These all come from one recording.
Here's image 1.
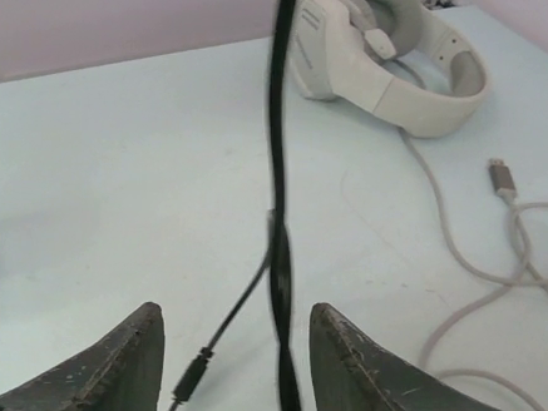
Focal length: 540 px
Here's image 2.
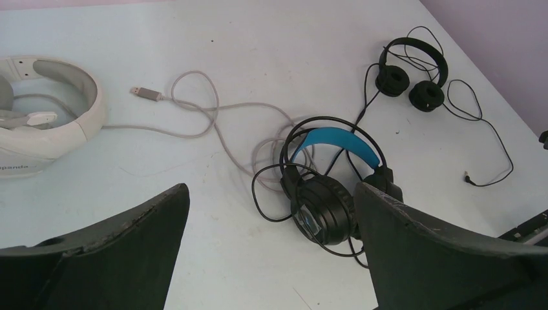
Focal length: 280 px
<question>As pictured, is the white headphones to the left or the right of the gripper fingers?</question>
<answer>left</answer>
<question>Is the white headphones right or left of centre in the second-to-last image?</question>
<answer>right</answer>
